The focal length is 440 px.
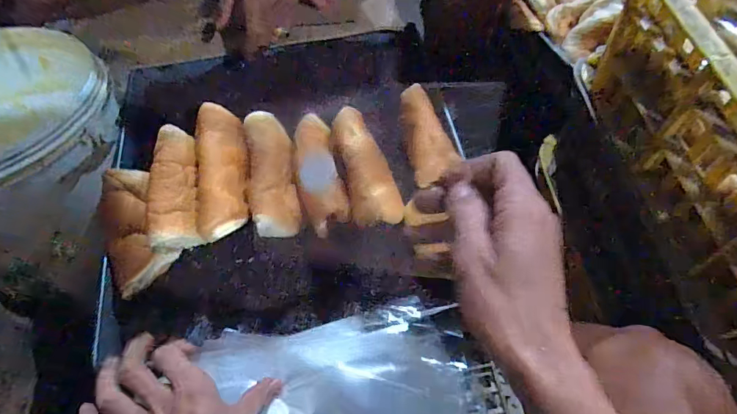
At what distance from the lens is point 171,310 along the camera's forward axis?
0.51 meters

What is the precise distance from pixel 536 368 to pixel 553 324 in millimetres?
24

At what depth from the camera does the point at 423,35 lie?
0.66 metres

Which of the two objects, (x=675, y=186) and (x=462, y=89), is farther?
(x=462, y=89)

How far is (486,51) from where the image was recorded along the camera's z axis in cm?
62.7

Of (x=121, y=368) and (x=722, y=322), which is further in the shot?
(x=121, y=368)

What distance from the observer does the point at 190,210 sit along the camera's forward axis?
498 millimetres

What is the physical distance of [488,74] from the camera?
634 millimetres

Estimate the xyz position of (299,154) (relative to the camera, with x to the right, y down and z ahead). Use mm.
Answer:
(-78, -59, 501)

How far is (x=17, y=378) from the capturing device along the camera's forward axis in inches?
19.71

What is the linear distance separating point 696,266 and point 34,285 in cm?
65.0

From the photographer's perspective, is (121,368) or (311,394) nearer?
(121,368)

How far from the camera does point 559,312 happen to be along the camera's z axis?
228mm

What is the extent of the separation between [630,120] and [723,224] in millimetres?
122

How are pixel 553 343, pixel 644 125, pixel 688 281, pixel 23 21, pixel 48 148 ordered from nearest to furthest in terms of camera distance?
pixel 553 343
pixel 688 281
pixel 644 125
pixel 48 148
pixel 23 21

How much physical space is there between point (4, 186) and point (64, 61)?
302mm

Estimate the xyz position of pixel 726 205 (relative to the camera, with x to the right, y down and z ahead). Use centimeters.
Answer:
(23.9, -0.1, 29.5)

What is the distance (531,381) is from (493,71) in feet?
1.66

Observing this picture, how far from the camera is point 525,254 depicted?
23.5 centimetres

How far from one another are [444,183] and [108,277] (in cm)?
40.7

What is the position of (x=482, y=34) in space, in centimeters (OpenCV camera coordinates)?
(16.1, -24.3, 62.2)

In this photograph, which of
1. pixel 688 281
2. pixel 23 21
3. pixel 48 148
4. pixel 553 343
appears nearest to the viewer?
pixel 553 343

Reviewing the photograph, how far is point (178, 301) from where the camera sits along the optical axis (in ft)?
1.68
